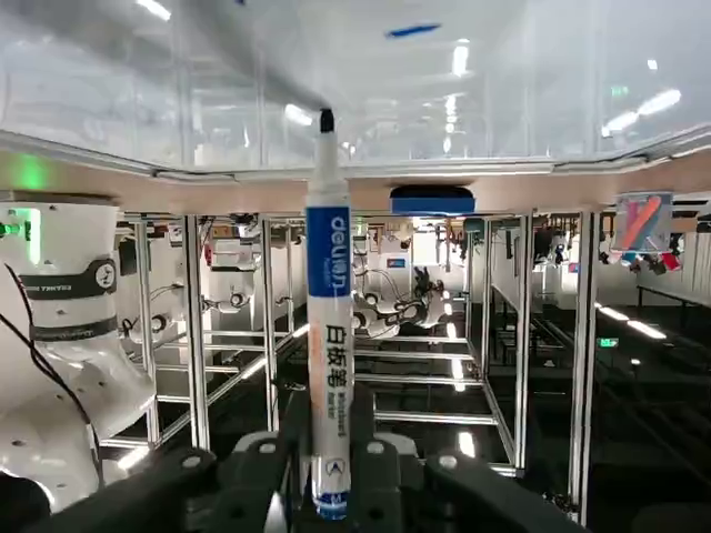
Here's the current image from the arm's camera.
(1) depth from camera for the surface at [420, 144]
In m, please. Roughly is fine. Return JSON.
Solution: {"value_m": 0.21}
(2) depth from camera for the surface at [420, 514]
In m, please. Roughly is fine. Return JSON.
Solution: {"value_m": 0.10}
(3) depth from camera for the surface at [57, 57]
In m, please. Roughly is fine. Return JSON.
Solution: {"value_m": 0.10}
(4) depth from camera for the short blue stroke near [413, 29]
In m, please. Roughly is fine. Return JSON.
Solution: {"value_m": 0.09}
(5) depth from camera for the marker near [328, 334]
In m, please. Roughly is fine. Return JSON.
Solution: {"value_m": 0.13}
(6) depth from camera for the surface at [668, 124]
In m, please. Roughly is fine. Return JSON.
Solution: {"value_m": 0.17}
